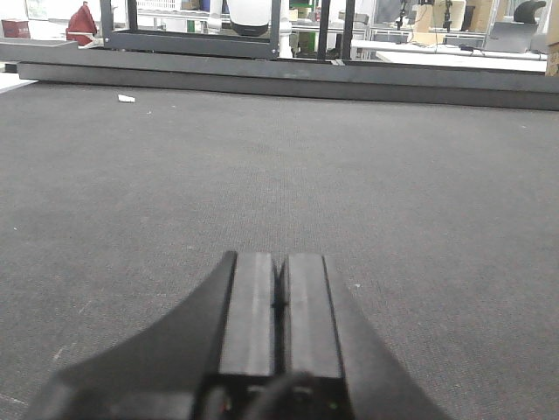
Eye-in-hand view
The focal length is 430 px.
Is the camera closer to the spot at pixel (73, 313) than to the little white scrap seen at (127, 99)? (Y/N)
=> Y
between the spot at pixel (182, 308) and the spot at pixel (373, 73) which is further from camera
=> the spot at pixel (373, 73)
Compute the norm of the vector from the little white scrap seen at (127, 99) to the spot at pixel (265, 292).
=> 86.8 centimeters
